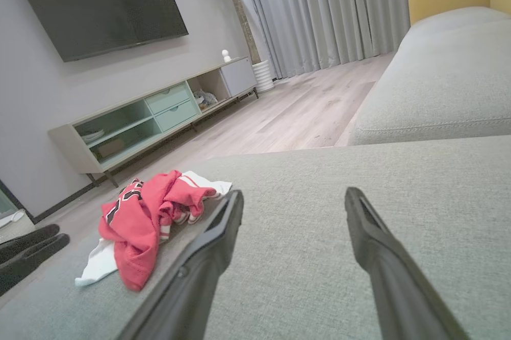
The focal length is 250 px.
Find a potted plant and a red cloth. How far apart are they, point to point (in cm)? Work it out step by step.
Potted plant: at (257, 66), depth ≈ 318.7 cm
Red cloth: at (153, 203), depth ≈ 30.9 cm
Offset in the image plane ≈ 146.6 cm
Depth offset = 318.7 - 30.9 = 287.8 cm
Distance = sqrt(offset in the image plane^2 + depth offset^2) = sqrt(146.6^2 + 287.8^2) = 323.0 cm
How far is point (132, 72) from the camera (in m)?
2.185
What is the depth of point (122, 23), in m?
2.021
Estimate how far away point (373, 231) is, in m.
0.084
